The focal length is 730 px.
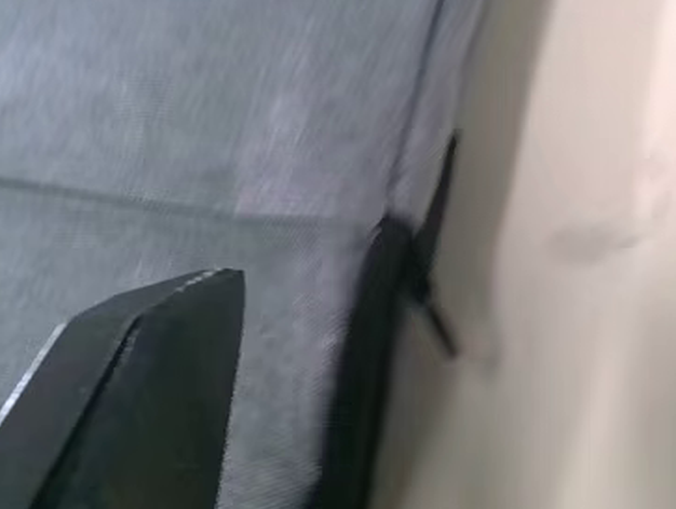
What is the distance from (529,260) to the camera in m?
0.144

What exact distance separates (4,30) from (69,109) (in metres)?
0.052

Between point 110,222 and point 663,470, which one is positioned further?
point 110,222

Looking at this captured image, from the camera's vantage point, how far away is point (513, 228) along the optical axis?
148 millimetres

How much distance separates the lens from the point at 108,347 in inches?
2.73

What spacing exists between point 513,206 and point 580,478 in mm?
55

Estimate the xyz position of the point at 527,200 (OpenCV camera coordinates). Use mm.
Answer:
(39, -11, 149)

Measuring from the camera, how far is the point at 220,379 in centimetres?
9.3

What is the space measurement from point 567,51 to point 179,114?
8.8 cm

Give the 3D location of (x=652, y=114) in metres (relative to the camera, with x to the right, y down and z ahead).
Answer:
(0.063, -0.028, 0.139)

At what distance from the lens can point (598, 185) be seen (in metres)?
0.142

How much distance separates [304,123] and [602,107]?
0.203 feet

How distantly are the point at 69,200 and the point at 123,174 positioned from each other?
18 mm

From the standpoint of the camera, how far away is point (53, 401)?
0.211 ft

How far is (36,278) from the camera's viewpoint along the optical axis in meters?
0.181

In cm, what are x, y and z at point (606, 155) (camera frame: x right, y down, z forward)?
(5.4, -2.0, 14.3)

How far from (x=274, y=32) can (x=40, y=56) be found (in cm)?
8.0

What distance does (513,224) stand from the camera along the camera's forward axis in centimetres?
14.9

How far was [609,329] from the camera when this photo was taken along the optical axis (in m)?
0.129
